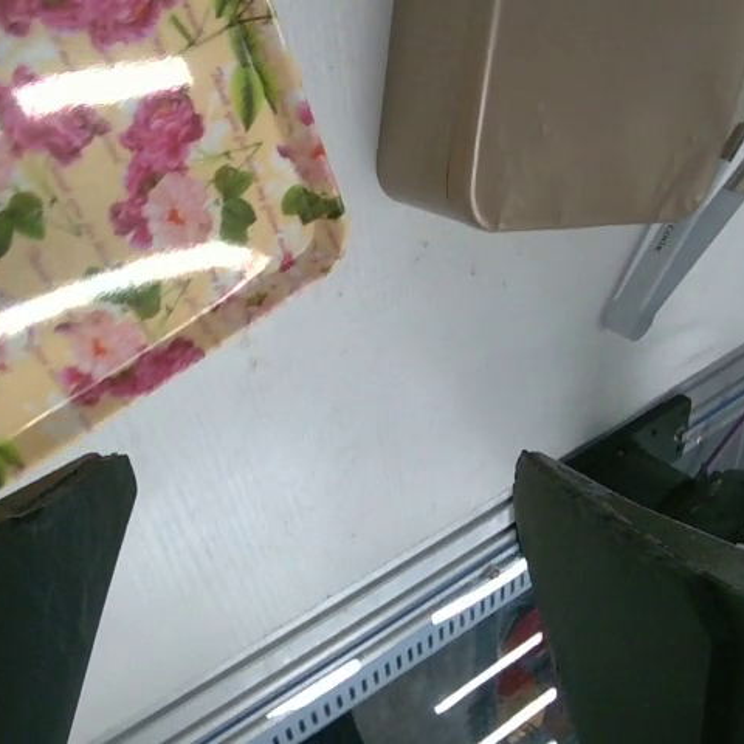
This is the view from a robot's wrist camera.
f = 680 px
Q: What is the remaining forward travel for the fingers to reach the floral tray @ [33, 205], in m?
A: 0.133 metres in the pointing direction.
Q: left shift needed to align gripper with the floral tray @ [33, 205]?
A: yep
